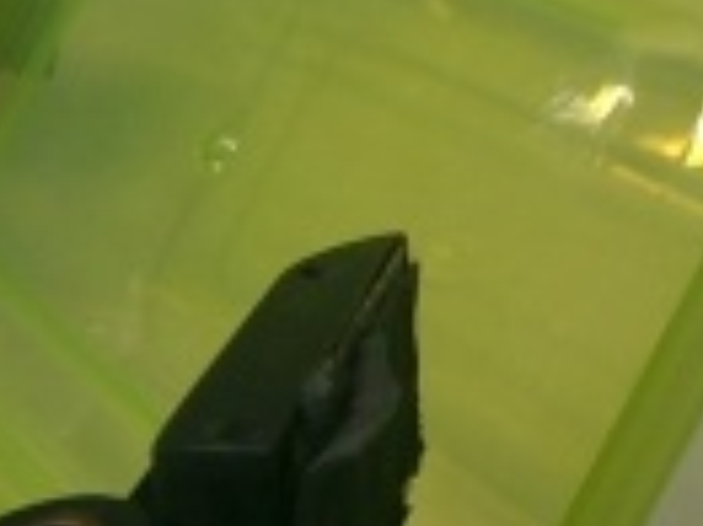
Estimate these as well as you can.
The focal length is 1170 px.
Is point (351, 340) farther from the camera than point (539, 265)? Return a boolean.
False
At which pixel can you see the container, and how far away, in cm? Answer "missing" if you can't see it.
(372, 99), 19.3cm
Distance of point (582, 324) from the lens (cm)?
About 15.7cm
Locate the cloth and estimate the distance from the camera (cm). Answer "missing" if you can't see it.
missing
